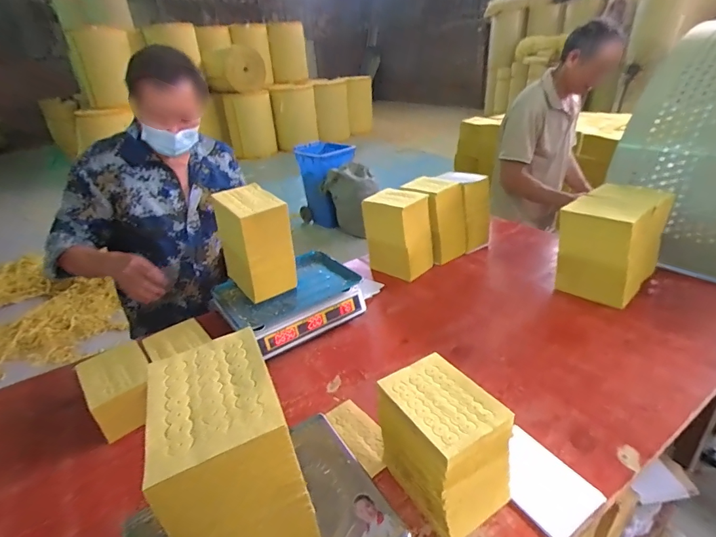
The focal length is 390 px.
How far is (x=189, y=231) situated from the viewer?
1053 mm

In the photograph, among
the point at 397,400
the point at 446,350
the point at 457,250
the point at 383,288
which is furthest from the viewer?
the point at 457,250

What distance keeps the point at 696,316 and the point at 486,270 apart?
48.4 centimetres

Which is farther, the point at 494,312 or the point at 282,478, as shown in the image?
the point at 494,312

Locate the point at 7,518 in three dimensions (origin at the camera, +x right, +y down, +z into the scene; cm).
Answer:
(-53.4, 38.1, 59.0)

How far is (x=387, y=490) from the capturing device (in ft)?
2.00

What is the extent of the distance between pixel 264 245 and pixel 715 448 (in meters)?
1.56

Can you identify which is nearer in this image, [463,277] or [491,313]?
[491,313]

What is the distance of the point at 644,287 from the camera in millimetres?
1012

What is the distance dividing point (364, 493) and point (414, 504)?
0.13m

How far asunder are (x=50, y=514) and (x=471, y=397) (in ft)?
2.15

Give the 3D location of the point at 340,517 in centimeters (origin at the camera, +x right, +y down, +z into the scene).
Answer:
(-2.1, 30.1, 47.7)

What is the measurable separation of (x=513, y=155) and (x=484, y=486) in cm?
125.9

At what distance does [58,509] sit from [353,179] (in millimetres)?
2558

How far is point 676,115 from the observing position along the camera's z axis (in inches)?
41.10

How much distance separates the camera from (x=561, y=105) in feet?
4.73

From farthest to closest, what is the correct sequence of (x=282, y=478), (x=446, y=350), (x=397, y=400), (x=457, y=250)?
1. (x=457, y=250)
2. (x=446, y=350)
3. (x=397, y=400)
4. (x=282, y=478)

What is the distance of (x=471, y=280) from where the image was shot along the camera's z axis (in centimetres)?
110.3

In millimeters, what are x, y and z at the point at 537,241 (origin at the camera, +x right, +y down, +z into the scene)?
(585, -88, 1291)

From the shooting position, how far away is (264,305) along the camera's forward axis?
899 mm

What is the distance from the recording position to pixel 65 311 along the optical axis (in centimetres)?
220.6

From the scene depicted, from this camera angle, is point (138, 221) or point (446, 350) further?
point (138, 221)

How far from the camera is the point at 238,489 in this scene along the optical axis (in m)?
0.34
